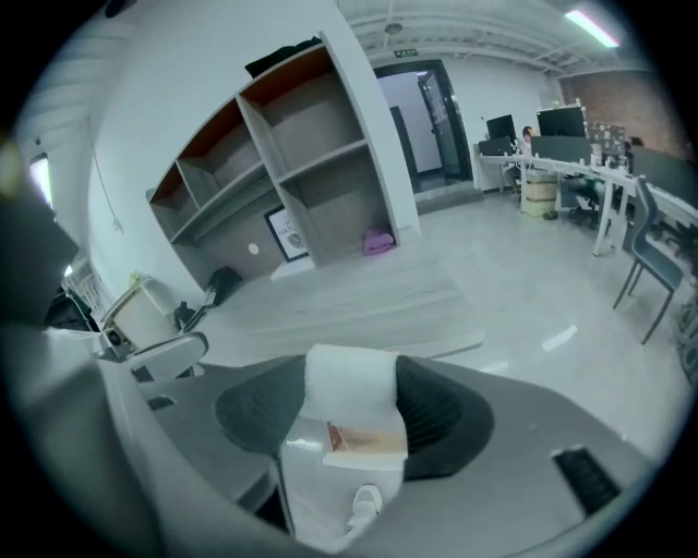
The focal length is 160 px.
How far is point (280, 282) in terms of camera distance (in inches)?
20.90

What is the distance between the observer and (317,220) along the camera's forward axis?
0.558m

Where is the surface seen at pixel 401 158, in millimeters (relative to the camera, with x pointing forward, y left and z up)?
(420, -160, 345)

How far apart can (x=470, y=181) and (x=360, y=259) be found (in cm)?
358.3

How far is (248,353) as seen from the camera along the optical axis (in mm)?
299

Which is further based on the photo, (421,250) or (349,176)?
(349,176)

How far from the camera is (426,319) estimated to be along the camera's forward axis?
22.8 cm

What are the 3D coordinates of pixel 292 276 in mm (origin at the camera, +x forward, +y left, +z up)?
(539, 189, -10)

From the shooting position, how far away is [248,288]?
2.014 ft

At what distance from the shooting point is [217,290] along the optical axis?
0.608 m

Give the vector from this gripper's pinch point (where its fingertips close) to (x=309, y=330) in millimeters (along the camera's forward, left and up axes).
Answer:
(193, 69, -57)

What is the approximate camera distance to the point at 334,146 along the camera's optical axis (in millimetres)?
424

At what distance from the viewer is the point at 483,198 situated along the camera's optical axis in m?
2.407

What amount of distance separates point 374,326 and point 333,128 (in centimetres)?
54.4

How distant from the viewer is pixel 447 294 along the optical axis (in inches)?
9.79

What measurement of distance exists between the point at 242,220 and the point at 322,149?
0.413m

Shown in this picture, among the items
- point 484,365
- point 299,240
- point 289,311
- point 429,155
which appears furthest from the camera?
point 429,155

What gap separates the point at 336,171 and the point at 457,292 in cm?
47.4

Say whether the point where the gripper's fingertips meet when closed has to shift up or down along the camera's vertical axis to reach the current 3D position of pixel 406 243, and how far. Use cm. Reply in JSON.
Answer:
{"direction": "up", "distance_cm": 13.7}

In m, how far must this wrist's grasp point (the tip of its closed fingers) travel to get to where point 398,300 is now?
0.201

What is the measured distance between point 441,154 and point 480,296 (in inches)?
130.72

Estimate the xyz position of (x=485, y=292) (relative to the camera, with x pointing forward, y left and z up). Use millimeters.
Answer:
(983, -997, -141)

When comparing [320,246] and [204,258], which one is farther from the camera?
[204,258]

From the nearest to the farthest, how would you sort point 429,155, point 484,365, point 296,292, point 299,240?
point 484,365
point 296,292
point 299,240
point 429,155

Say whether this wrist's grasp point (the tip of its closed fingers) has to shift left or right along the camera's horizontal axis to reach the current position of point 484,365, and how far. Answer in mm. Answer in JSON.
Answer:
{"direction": "right", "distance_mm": 171}

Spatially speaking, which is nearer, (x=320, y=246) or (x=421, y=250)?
(x=421, y=250)

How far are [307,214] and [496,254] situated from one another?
1.695 meters
